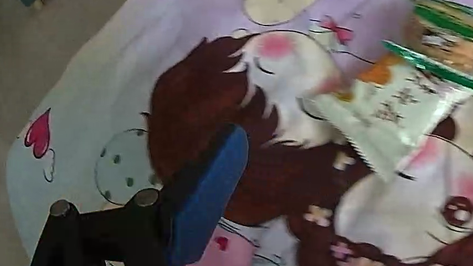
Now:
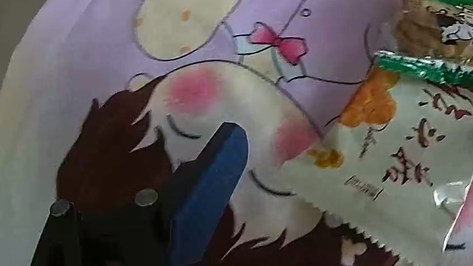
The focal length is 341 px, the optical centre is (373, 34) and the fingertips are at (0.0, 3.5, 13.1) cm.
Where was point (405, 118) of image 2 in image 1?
[396, 85]
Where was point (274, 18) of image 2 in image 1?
[337, 15]
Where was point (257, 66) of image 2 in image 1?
[320, 40]
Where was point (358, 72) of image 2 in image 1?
[377, 57]
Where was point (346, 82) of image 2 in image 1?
[370, 61]
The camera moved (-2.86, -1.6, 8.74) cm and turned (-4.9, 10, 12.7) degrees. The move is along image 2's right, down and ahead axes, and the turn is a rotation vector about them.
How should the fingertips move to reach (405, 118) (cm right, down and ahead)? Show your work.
In image 1: (396, 85)
Lens distortion: small
Without the rotation = (396, 85) rotated by (4.9, -10, -12.7) degrees = (344, 56)
Parallax in y = 56 - 118 = -62 px
Pixels from centre = 56 - 34 = 22 px
Depth = (focal length * move down - pixels from centre * move ahead) / parallax = (341 * (-1.6) - 22 * 8.74) / (-62) = (-545.6 - 192.28) / (-62) = -737.88 / (-62) = 11.9 cm
Right of the camera = (x - centre x) * depth / focal length = (405 - 373) * 11.9 / 341 = 1.1 cm
Down from the camera = (y - centre y) * depth / focal length = (118 - 34) * 11.9 / 341 = 2.9 cm
Offset = (right, down, depth) - fingertips = (1.1, 2.9, 11.9) - (0.0, 3.5, 13.1) = (1.1, -0.6, -1.2) cm
Would closing now pinch that exact spot? yes
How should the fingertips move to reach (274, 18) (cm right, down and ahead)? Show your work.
In image 1: (337, 15)
Lens distortion: small
Without the rotation = (337, 15) rotated by (4.9, -10, -12.7) degrees = (268, 0)
Parallax in y = 0 - 18 = -18 px
Pixels from centre = 0 - 34 = -34 px
Depth = (focal length * move down - pixels from centre * move ahead) / parallax = (341 * (-1.6) - (-34) * 8.74) / (-18) = (-545.6 - (-297.16)) / (-18) = -248.44 / (-18) = 13.8 cm
Right of the camera = (x - centre x) * depth / focal length = (274 - 373) * 13.8 / 341 = -4.0 cm
Down from the camera = (y - centre y) * depth / focal length = (18 - 34) * 13.8 / 341 = -0.6 cm
Offset = (right, down, depth) - fingertips = (-4.0, -0.6, 13.8) - (0.0, 3.5, 13.1) = (-4.0, -4.1, 0.7) cm
Would closing now pinch that exact spot? no
